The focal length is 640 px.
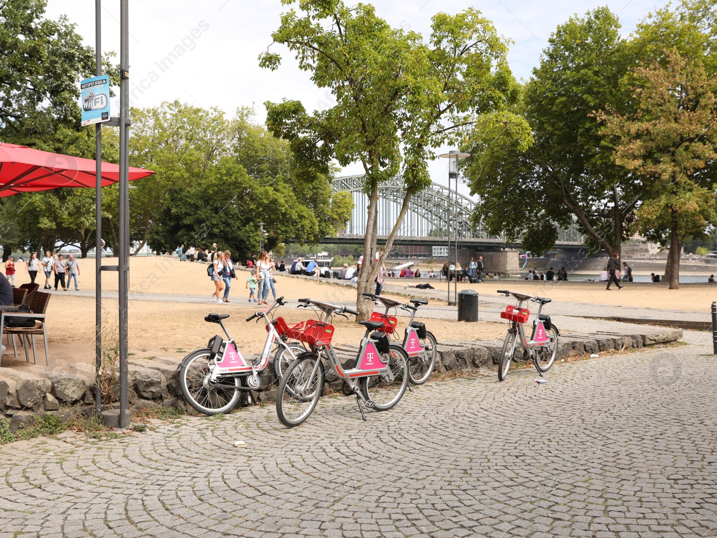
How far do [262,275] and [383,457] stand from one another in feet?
47.3

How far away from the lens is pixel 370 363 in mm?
6468

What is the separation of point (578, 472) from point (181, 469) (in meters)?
2.72

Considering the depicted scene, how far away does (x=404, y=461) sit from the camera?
15.1 ft

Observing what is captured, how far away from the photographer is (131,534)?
3368 millimetres

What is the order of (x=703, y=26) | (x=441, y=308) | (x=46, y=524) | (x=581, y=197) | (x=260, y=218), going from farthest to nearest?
(x=260, y=218) → (x=581, y=197) → (x=703, y=26) → (x=441, y=308) → (x=46, y=524)

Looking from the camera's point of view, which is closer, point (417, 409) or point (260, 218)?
point (417, 409)

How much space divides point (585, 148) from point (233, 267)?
68.2 feet

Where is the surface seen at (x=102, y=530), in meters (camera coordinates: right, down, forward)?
(-1.36, 1.38, 3.41)

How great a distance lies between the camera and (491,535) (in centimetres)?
333

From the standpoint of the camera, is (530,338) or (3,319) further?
(530,338)

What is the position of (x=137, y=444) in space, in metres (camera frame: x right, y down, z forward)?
(-1.73, 1.38, 5.03)

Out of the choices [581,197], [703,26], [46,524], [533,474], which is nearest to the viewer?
[46,524]

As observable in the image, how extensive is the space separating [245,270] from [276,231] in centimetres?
1296

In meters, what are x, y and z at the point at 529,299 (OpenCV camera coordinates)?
(2.28, 0.40, 8.50)

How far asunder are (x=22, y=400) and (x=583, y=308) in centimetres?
1733

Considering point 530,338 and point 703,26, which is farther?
point 703,26

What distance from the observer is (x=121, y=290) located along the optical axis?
5.56 m

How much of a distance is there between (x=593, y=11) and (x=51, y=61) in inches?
1071

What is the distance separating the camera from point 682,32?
95.2 feet

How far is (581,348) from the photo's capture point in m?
10.5

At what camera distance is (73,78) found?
2102 cm

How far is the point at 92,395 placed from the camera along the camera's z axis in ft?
18.5
